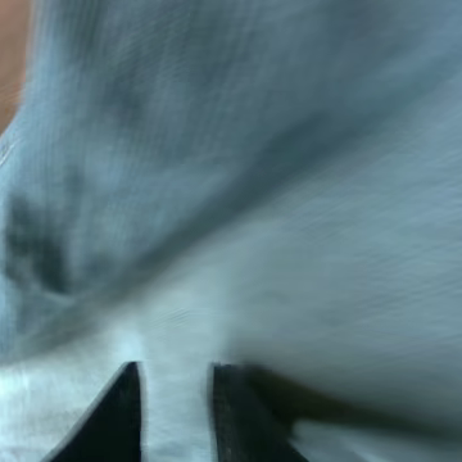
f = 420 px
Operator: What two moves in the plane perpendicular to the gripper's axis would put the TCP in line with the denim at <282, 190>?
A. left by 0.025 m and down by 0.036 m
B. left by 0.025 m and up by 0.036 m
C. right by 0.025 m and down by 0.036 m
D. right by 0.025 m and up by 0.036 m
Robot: D.
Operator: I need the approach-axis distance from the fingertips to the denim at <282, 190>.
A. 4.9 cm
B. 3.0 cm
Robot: B.
